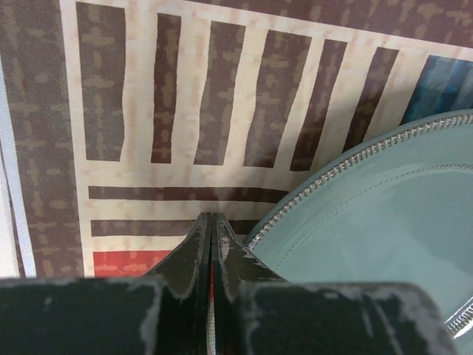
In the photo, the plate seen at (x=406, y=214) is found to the right of the gripper.
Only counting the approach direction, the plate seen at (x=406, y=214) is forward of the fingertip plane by 0.011 metres.
